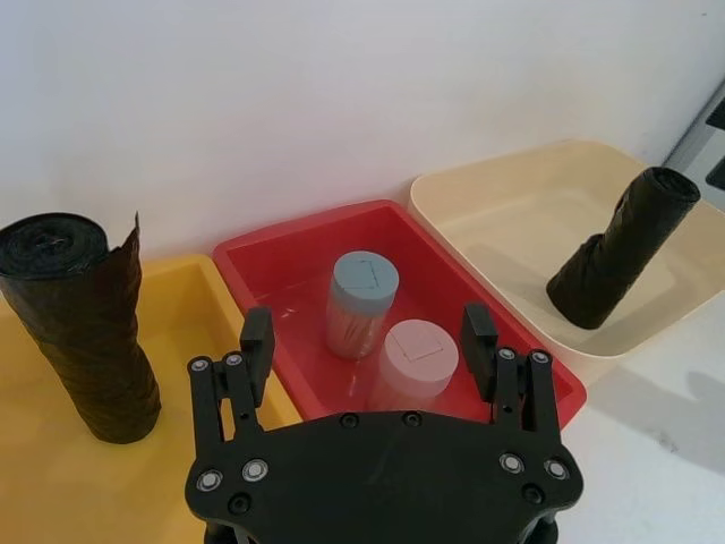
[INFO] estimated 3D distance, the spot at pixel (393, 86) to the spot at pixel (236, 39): 14.4 cm.
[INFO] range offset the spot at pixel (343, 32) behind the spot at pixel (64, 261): 11.8 cm.
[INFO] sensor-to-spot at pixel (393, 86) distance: 37.0 cm.
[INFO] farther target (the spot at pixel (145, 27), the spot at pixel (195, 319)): The spot at pixel (195, 319).
